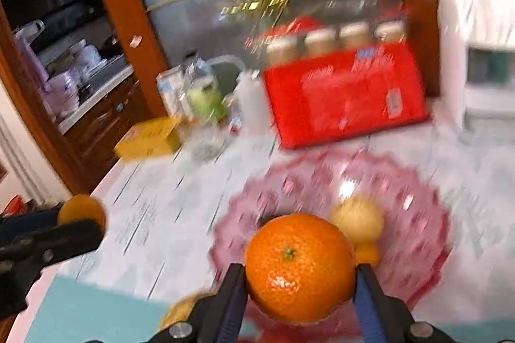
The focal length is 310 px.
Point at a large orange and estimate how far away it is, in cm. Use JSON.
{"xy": [299, 261], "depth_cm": 10.2}
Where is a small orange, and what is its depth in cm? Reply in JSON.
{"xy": [367, 254], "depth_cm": 34.2}
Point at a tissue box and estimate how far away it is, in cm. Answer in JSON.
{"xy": [151, 138], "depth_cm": 65.2}
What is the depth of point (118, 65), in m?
1.503
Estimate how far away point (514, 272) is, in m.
0.303
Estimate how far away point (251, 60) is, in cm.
69.5
